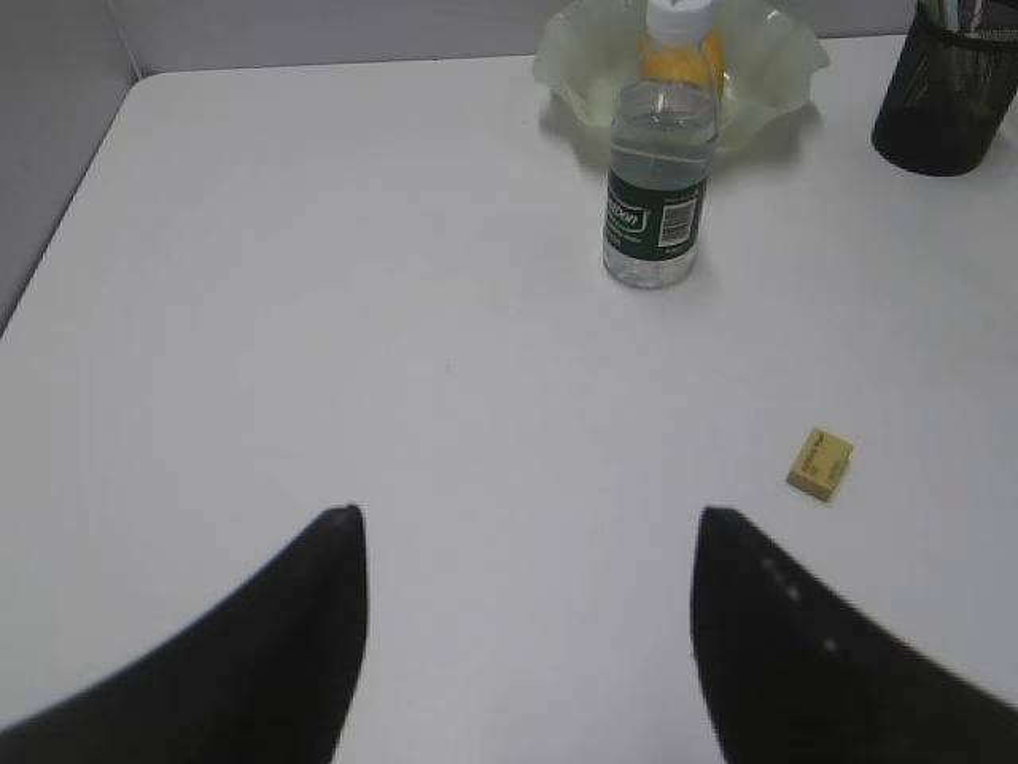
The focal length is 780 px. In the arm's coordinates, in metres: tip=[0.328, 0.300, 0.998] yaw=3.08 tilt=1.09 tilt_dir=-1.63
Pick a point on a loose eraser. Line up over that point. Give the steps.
Loose eraser: at (819, 462)
Going straight down, the gripper lands: below the picture
Gap right in the picture ≈ 0.150 m
Gap up in the picture ≈ 0.168 m
Picture right, in the arm's axes = (cos(yaw), sin(yaw)) = (cos(3.08), sin(3.08)) = (-0.998, 0.062)
Picture up, in the arm's axes = (-sin(yaw), cos(yaw)) = (-0.062, -0.998)
Move = gap right × picture right + gap up × picture up = 0.150 × (-0.998, 0.062) + 0.168 × (-0.062, -0.998) = (-0.160, -0.158) m
Goal = tip + move = (0.328, 0.300) + (-0.160, -0.158) = (0.168, 0.142) m
Distance to move = √((-0.160)² + (-0.158)²) = 0.225 m
Lined up before moving (within 0.02 m)? 0.225 ≥ 0.02, so no
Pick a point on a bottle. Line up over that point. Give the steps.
Bottle: at (656, 198)
Going straight down, the gripper lands: below the picture
Gap right in the picture ≈ 0.076 m
Gap up in the picture ≈ 0.304 m
Picture right, in the arm's axes = (cos(yaw), sin(yaw)) = (cos(3.08), sin(3.08)) = (-0.998, 0.062)
Picture up, in the arm's axes = (-sin(yaw), cos(yaw)) = (-0.062, -0.998)
Move = gap right × picture right + gap up × picture up = 0.076 × (-0.998, 0.062) + 0.304 × (-0.062, -0.998) = (-0.095, -0.299) m
Goal = tip + move = (0.328, 0.300) + (-0.095, -0.299) = (0.233, 0.001) m
Distance to move = √((-0.095)² + (-0.299)²) = 0.314 m
Lined up before moving (within 0.02 m)? 0.314 ≥ 0.02, so no
